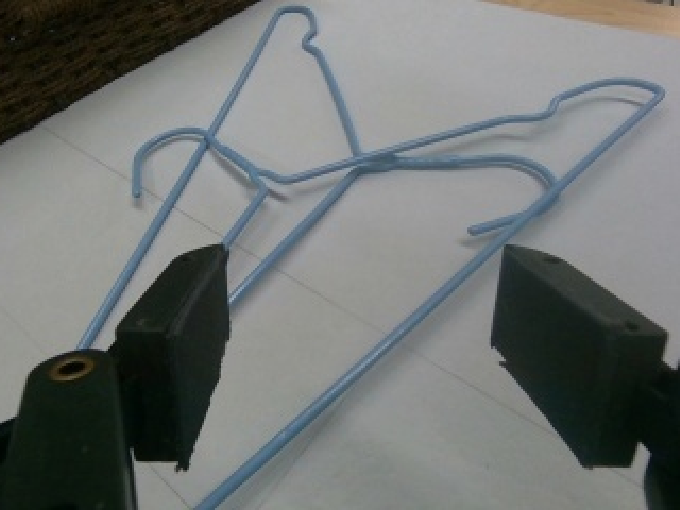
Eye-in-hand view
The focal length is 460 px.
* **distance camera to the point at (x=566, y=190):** 233 mm
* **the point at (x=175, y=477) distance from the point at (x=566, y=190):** 215 mm
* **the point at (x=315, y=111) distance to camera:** 294 mm
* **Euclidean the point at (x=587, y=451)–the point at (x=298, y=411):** 112 mm
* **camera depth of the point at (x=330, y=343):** 187 mm
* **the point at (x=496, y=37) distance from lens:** 336 mm
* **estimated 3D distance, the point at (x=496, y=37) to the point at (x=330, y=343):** 270 mm
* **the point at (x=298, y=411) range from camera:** 170 mm
